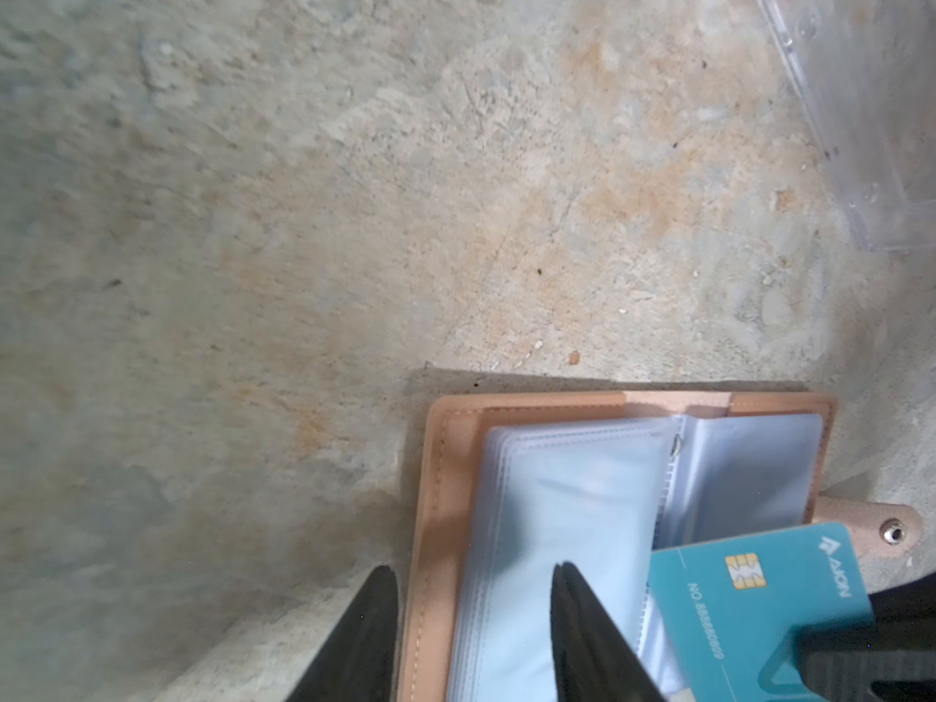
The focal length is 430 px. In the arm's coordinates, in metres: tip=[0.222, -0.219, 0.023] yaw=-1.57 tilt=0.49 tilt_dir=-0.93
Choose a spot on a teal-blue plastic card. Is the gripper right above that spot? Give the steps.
Teal-blue plastic card: pixel (756, 590)
Going straight down, the gripper lands at: (443, 543)
Gap right in the image ≈ 0.090 m
Gap up in the image ≈ -0.024 m
Image right, in the arm's axes = (cos(yaw), sin(yaw)) = (cos(-1.57), sin(-1.57)) = (0.001, -1.000)
Image up, in the arm's axes = (-sin(yaw), cos(yaw)) = (1.000, 0.001)
Move = gap right · image right + gap up · image up = 0.090 · (0.001, -1.000) + (-0.024) · (1.000, 0.001) = (-0.024, -0.090) m
Goal = tip + move = (0.222, -0.219) + (-0.024, -0.090) = (0.198, -0.309) m
Length of the move = √((-0.024)² + (-0.090)²) = 0.093 m
Lined up (within 0.02 m)? 0.093 ≥ 0.02, so no
